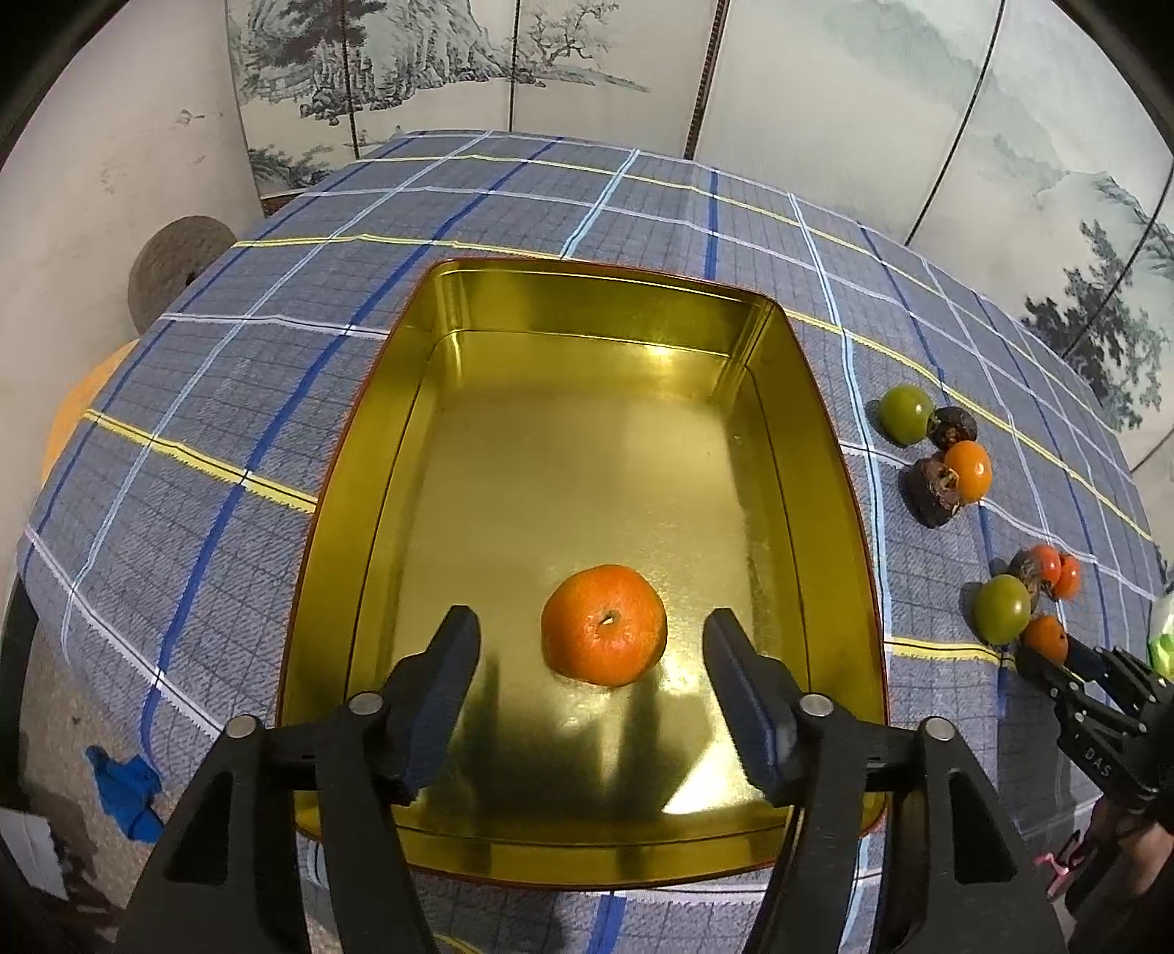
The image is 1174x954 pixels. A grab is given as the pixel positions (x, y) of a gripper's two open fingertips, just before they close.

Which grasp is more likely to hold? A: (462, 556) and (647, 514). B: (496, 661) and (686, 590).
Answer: B

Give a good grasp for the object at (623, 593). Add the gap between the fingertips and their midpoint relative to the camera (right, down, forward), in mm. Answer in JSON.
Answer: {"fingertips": [[525, 591], [678, 680]], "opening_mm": 62, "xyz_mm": [5, 49, 150]}

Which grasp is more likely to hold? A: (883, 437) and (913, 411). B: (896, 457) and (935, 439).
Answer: A

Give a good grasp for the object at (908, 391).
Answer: [[866, 393], [927, 458]]

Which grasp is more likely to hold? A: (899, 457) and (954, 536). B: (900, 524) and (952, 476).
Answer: A

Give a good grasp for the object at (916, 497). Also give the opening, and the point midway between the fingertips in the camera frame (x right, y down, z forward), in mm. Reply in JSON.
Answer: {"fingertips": [[886, 445], [966, 549]], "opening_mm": 79, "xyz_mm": [191, 0, 201]}

